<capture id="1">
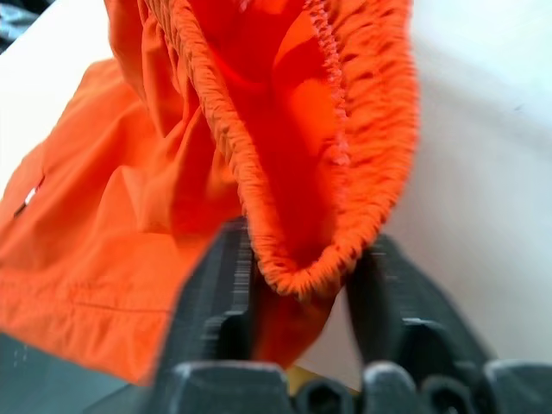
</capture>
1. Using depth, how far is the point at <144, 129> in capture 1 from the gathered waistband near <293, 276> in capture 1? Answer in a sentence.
It comes to 17 cm.
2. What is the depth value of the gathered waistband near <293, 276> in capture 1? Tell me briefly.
Close to 6 cm.
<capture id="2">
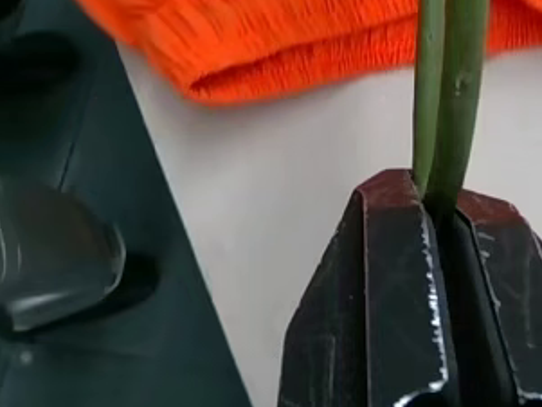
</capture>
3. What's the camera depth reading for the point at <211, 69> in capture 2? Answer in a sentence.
It's roughly 19 cm from the lens.
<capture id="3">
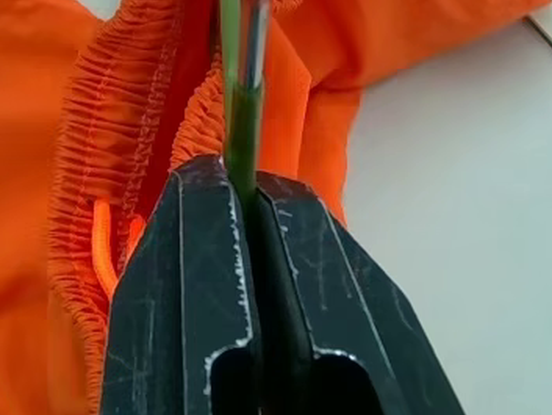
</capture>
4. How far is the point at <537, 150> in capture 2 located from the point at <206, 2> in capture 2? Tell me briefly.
Close to 11 cm.
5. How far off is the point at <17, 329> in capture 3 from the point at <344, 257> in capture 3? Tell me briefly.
Somewhere around 18 cm.
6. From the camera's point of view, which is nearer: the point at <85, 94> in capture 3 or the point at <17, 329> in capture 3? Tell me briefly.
Should be the point at <85, 94> in capture 3.
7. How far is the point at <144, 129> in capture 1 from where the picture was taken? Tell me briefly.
Roughly 20 cm.
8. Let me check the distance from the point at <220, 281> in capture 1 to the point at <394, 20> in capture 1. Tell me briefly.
Approximately 7 cm.
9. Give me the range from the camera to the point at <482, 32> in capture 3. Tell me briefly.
About 24 cm.
